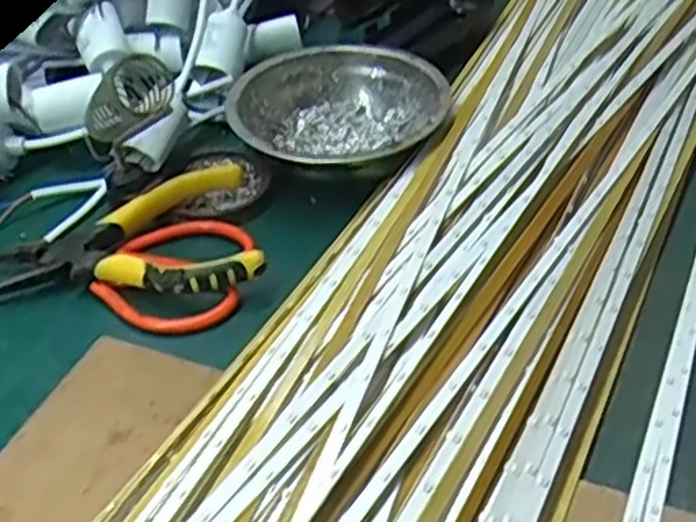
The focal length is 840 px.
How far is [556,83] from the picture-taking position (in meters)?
0.483

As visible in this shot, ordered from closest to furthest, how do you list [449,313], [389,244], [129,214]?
[449,313] → [389,244] → [129,214]

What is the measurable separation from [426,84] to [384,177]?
6.6cm

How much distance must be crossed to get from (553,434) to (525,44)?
283mm

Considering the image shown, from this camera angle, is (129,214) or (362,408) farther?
(129,214)

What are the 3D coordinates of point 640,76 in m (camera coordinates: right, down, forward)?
(0.169, -0.106, 0.481)

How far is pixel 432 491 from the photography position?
0.308 m

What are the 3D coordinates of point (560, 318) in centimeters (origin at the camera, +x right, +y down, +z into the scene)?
(9.4, 2.6, 37.0)

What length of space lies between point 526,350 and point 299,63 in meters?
0.257

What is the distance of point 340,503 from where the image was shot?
0.972 feet

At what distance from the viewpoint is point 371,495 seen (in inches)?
11.89

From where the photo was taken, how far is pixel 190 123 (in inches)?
21.04

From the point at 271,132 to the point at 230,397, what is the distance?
0.215 metres

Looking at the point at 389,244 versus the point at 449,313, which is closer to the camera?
the point at 449,313

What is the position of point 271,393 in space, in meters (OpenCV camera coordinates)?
(-0.031, 0.054, 0.342)

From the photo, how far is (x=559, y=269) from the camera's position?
38.6cm

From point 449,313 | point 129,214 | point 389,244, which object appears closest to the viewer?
point 449,313

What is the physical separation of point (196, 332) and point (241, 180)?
10.2 centimetres

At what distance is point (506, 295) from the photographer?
14.56 inches

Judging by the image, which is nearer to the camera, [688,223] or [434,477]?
[434,477]

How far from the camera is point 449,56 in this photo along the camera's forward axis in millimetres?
598

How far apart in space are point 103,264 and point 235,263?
0.067 meters

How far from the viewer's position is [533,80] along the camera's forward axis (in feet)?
1.613
